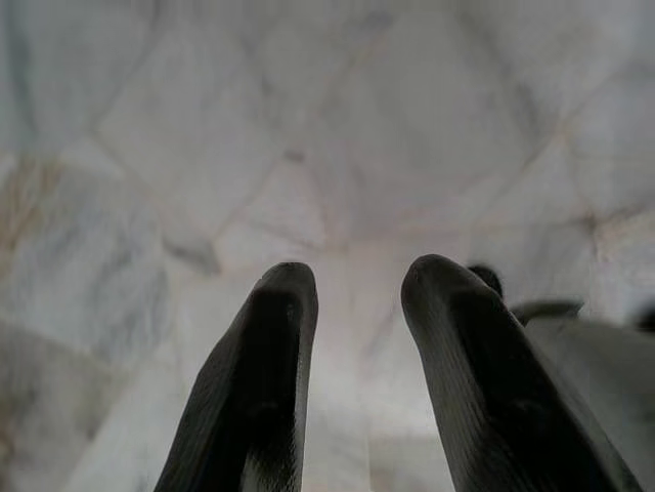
what depth is pixel [419, 205] at
Answer in a sentence. Answer: Pixel [419, 205] sits 64.9 centimetres from the camera.
Pixel [582, 100]: more than 32 centimetres from the lens or not? Answer: yes
the depth at the marble floor at pixel [306, 134]? Answer in a sentence. Answer: The camera sees the marble floor at pixel [306, 134] at a depth of 68.3 centimetres.
Estimate the distance that separates pixel [30, 405] and the marble floor at pixel [306, 134]. Answer in a sentence. Answer: The 3D distance between pixel [30, 405] and the marble floor at pixel [306, 134] comes to 77.7 centimetres.
Tell me if pixel [30, 405] is beyond 40 centimetres from the camera. Answer: yes
depth of pixel [85, 454]
Answer in a sentence. Answer: The depth of pixel [85, 454] is 81.9 centimetres.
What's the camera depth reading for pixel [81, 124]? Answer in a sentence. Answer: In camera coordinates, pixel [81, 124] has a depth of 81.5 centimetres.
Find the distance between pixel [360, 149] and the camera. Answer in a sentence. Answer: Relative to the camera, pixel [360, 149] sits at a depth of 66.6 centimetres.
